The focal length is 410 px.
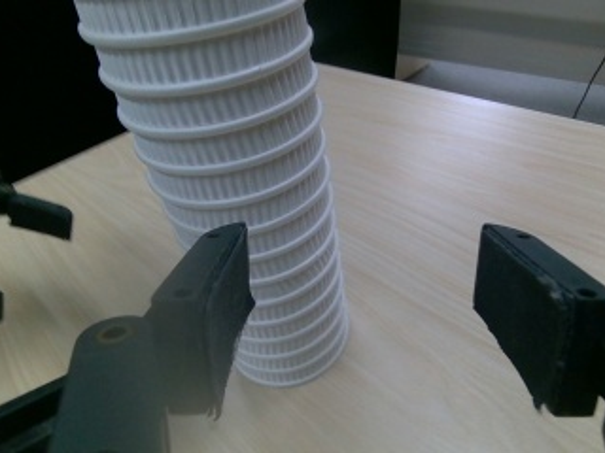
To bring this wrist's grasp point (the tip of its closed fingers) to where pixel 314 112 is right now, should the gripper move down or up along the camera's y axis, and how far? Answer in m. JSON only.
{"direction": "up", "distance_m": 0.052}

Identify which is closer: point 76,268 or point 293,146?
point 293,146

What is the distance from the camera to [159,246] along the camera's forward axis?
361mm

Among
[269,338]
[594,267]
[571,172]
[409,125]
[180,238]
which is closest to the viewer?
[180,238]

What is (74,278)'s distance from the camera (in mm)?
348

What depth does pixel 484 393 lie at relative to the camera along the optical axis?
22.0 cm

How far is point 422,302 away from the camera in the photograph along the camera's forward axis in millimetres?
272

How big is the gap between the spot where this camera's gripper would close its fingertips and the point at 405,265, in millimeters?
199

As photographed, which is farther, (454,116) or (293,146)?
(454,116)

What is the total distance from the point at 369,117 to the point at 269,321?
0.344 meters

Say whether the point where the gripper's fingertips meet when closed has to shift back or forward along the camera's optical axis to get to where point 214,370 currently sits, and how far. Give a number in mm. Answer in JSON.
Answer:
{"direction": "back", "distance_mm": 37}

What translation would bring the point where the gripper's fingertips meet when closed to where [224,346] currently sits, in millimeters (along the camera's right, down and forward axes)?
(-30, 17, -32)

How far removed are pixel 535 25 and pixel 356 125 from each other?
1.259 meters

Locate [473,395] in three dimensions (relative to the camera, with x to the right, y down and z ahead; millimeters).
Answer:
(94, 93, 220)

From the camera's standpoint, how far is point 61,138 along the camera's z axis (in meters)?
0.893

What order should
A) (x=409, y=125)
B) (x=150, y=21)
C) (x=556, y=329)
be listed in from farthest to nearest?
(x=409, y=125), (x=150, y=21), (x=556, y=329)

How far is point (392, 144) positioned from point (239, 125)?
0.315 metres

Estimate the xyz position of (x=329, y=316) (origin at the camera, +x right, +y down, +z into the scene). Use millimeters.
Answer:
(15, 49, 223)

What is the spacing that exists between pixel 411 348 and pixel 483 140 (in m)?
0.259

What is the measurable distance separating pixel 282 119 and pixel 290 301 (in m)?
0.089

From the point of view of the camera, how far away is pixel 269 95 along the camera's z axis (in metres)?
0.142

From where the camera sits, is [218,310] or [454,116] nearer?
[218,310]

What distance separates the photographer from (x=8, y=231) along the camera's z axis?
0.416 meters

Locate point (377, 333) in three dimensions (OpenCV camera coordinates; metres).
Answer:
(0.048, 0.068, 0.260)

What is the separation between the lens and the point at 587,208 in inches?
12.37

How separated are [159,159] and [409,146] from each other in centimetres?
32.0

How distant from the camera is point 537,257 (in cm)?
7.8
